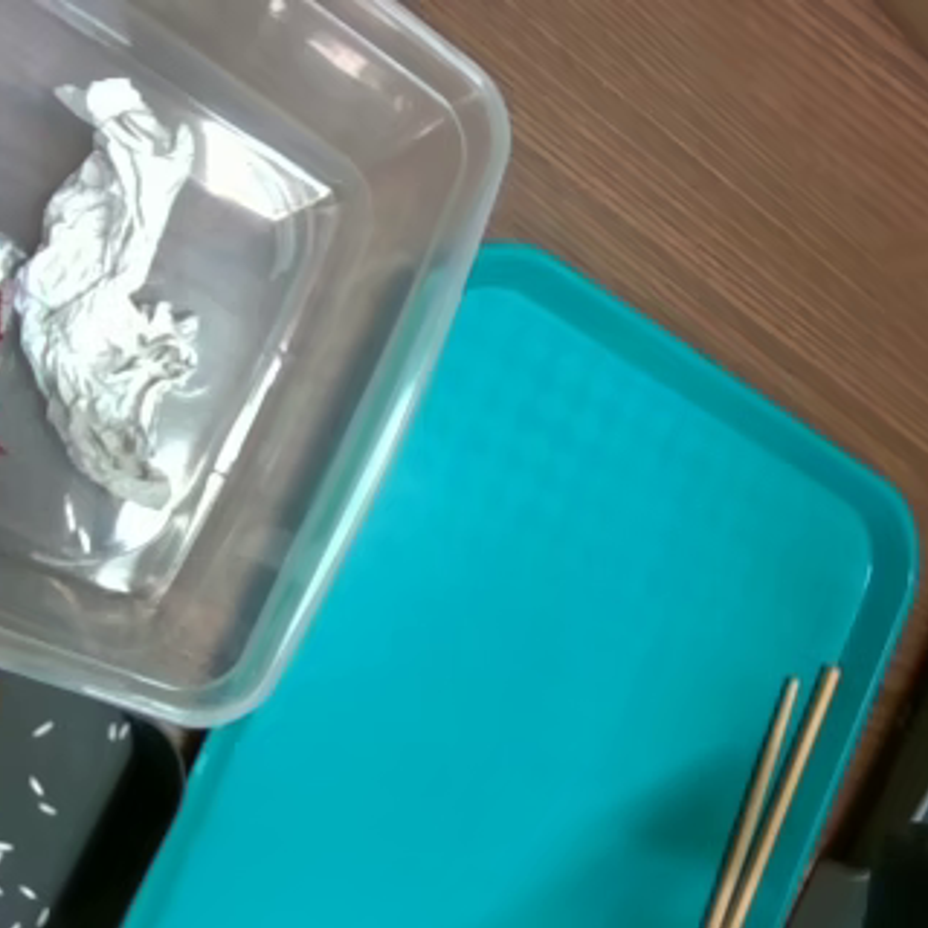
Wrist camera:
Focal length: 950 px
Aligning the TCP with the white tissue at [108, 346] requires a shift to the left.
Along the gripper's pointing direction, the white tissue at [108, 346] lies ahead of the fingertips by 20.7 cm.
